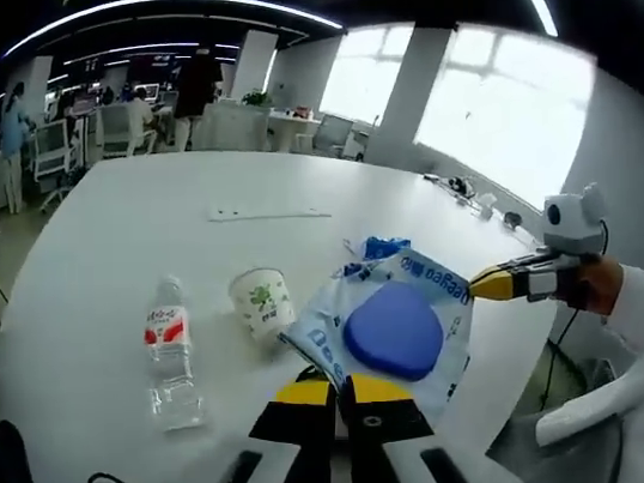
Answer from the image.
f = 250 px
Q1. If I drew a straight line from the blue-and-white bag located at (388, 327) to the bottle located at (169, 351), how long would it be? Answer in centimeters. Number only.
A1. 19.1

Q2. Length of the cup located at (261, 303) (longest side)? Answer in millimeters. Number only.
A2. 94

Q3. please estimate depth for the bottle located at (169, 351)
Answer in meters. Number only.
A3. 0.179

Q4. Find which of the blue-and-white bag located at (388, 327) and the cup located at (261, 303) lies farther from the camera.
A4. cup

